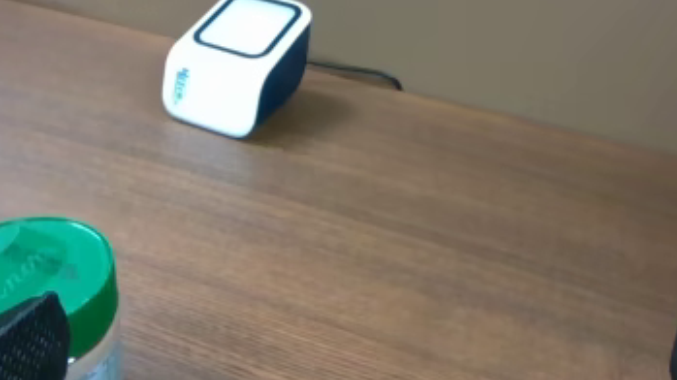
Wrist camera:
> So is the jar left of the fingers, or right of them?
Left.
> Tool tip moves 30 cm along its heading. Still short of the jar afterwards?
No.
